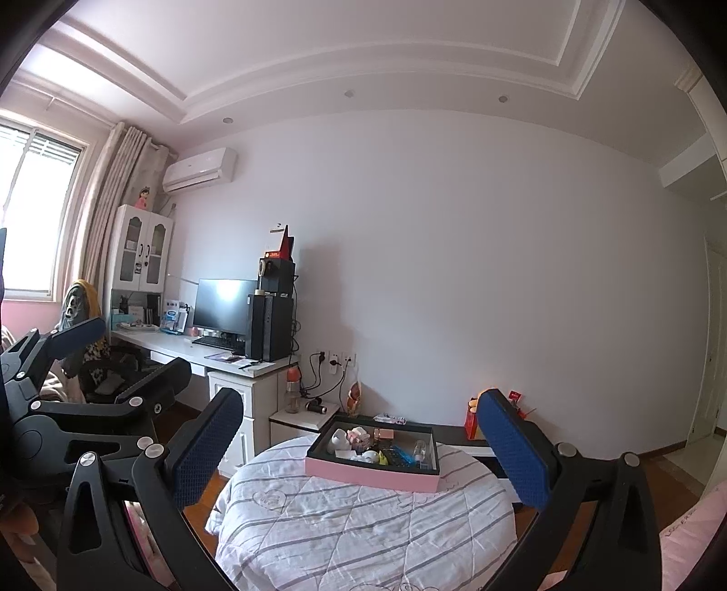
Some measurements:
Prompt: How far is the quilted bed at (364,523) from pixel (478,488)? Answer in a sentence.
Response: The quilted bed at (364,523) and pixel (478,488) sit about 26.3 centimeters from each other.

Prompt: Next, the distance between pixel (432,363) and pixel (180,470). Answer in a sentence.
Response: The segment joining pixel (432,363) and pixel (180,470) has a length of 162.2 centimeters.

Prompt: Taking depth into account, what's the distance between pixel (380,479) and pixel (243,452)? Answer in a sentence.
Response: The direct distance between pixel (380,479) and pixel (243,452) works out to 109.3 centimeters.

